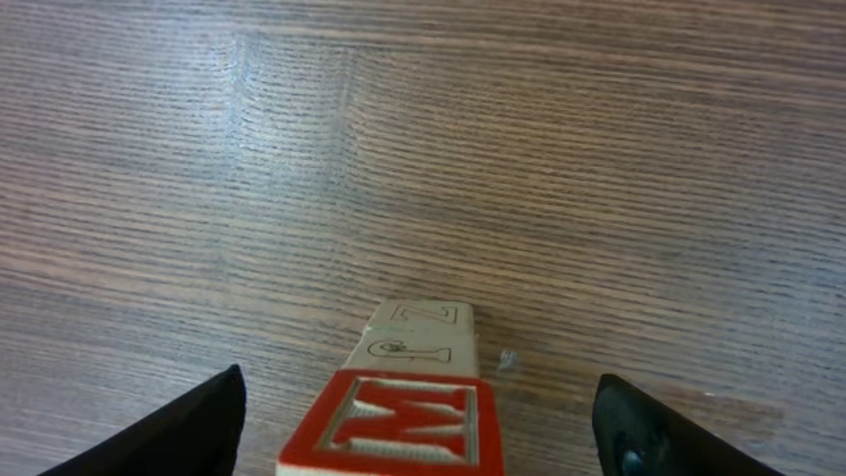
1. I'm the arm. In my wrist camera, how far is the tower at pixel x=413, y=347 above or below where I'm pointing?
5 millimeters up
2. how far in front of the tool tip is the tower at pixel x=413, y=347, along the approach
9 millimeters
